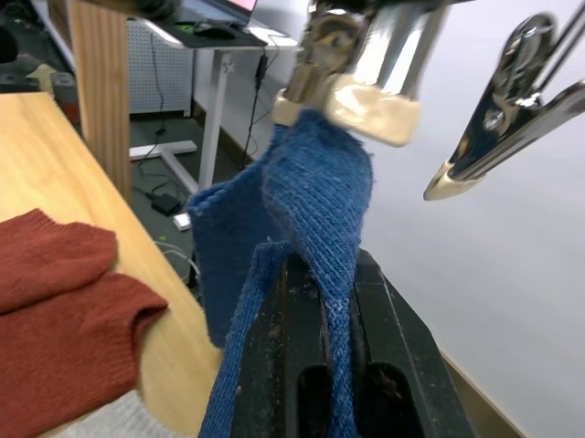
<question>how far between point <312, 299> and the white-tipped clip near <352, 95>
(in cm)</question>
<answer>4.8</answer>
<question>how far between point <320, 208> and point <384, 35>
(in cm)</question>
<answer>4.6</answer>
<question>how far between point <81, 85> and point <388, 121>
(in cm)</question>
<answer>36.4</answer>
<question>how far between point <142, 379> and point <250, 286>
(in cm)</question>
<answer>16.2</answer>
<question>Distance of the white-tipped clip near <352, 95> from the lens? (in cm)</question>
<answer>8.3</answer>
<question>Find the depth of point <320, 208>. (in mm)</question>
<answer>73</answer>
